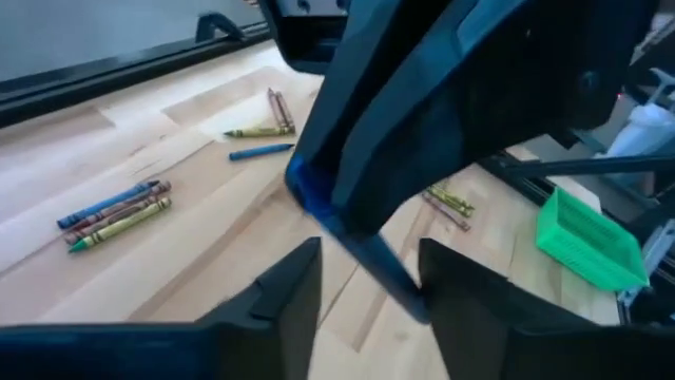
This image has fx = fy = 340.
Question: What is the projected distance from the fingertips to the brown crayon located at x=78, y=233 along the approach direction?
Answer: Around 16.1 centimeters forward.

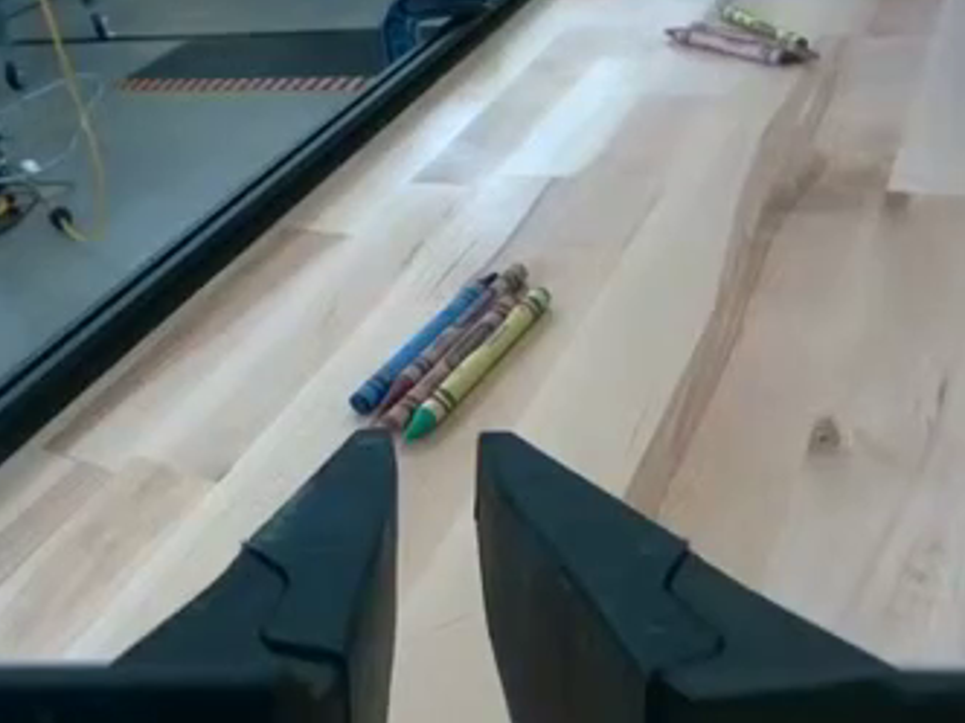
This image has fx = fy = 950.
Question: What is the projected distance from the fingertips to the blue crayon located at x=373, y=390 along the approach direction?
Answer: Around 21.5 centimeters forward.

